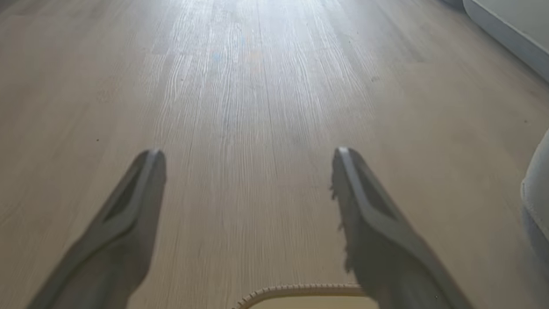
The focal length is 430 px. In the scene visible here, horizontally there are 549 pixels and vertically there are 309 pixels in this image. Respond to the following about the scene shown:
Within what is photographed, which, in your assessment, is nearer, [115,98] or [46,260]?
[46,260]

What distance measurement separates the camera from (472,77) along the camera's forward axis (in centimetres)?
125.4

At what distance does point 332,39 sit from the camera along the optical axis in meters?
1.421

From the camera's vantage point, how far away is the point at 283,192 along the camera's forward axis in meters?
0.835

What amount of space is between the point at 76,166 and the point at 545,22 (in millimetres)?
1250

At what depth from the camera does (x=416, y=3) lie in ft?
5.811

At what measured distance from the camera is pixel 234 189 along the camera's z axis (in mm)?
835

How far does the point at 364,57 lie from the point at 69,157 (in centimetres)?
88.3

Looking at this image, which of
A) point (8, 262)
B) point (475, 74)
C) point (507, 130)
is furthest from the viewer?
point (475, 74)

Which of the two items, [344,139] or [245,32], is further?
[245,32]

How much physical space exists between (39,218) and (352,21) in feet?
4.048

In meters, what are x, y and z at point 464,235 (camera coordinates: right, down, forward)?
(0.333, 0.141, 0.783)

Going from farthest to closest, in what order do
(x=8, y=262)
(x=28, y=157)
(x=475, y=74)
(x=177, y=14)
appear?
(x=177, y=14)
(x=475, y=74)
(x=28, y=157)
(x=8, y=262)

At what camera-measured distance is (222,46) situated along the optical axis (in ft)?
4.402

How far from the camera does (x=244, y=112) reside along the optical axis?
3.417ft

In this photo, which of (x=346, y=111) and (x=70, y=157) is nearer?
(x=70, y=157)

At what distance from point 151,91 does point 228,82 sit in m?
0.206

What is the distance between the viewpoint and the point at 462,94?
117.7cm

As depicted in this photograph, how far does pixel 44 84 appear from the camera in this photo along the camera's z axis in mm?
1100

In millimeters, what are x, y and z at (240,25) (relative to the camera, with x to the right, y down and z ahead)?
(-121, -458, 1482)

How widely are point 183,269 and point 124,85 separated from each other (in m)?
0.614

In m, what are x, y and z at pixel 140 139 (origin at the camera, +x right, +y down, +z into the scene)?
(-0.295, -0.035, 0.939)

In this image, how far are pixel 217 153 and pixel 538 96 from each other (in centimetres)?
92.0
